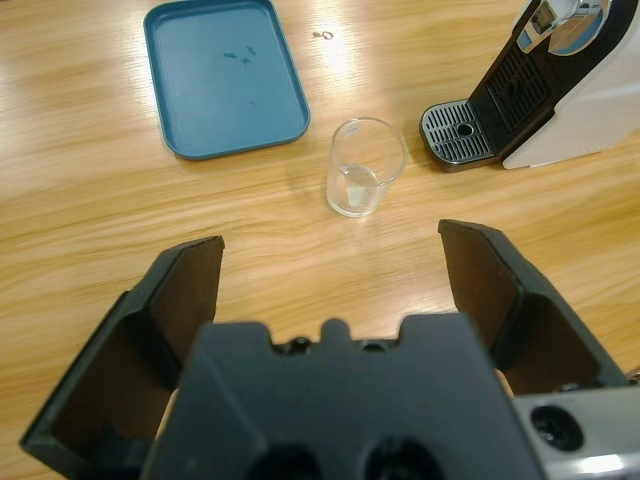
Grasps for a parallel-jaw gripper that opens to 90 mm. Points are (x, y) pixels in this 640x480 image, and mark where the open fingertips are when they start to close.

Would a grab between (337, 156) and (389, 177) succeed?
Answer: No

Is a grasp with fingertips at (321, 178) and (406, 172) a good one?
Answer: Yes

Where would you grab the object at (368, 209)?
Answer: [[322, 150], [404, 183]]

